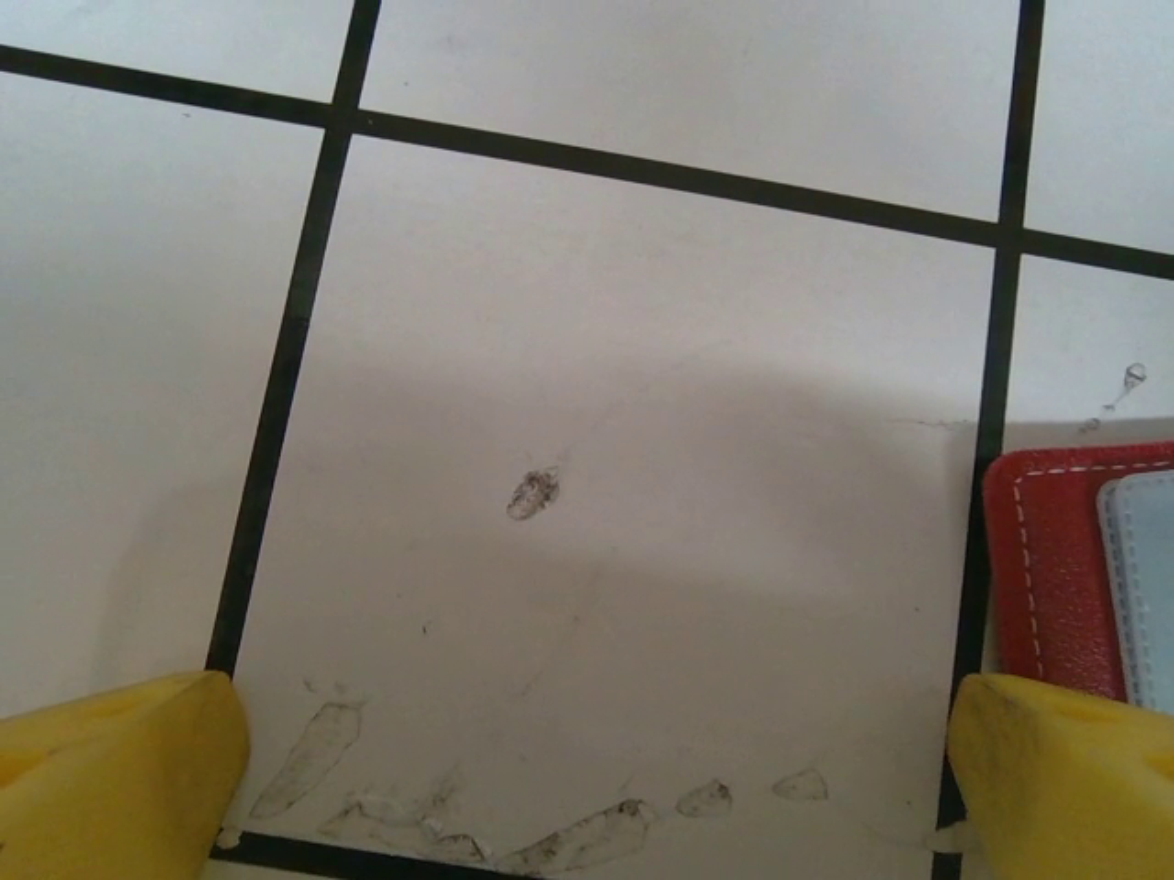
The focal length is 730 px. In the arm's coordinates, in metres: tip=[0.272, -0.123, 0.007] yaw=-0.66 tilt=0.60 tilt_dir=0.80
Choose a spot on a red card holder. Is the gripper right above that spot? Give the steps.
Red card holder: at (1053, 604)
Going straight down, the gripper lands at: (592, 703)
Offset right in the picture ≈ 0.062 m
Offset up in the picture ≈ 0.013 m
Picture right, in the arm's axes = (cos(yaw), sin(yaw)) = (cos(-0.66), sin(-0.66)) = (0.790, -0.613)
Picture up, in the arm's axes = (-sin(yaw), cos(yaw)) = (0.613, 0.790)
Move = offset right * picture right + offset up * picture up = 0.062 * (0.790, -0.613) + 0.013 * (0.613, 0.790) = (0.057, -0.028) m
Goal = tip + move = (0.272, -0.123) + (0.057, -0.028) = (0.329, -0.151) m
Distance to move = sqrt(0.057^2 + (-0.028)^2) = 0.064 m
Lined up (within 0.02 m)? 0.064 >= 0.02, so no
